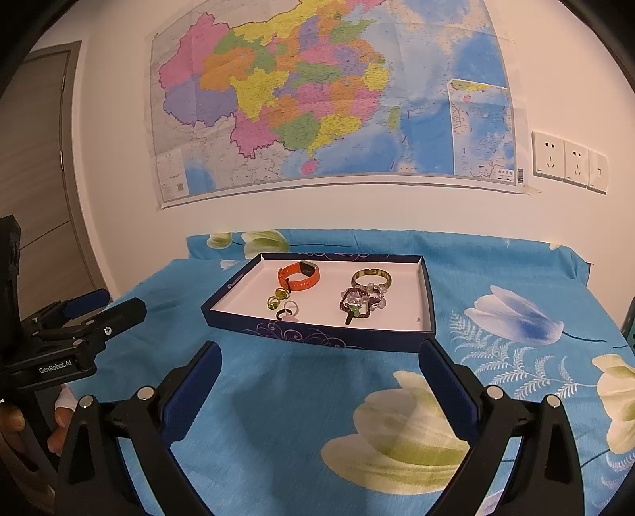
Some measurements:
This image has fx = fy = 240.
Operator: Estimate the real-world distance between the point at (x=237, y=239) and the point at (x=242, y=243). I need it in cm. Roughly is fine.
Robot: My estimate is 2 cm.
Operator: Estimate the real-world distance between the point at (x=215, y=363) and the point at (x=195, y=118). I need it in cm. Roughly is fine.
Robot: My estimate is 63 cm.
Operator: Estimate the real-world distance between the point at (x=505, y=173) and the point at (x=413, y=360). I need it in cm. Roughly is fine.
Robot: My estimate is 39 cm.
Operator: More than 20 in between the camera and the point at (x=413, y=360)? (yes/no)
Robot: no
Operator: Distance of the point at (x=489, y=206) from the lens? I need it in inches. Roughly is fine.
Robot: Depth: 15 in.
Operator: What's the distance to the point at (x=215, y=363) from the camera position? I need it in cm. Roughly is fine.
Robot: 10 cm or so.
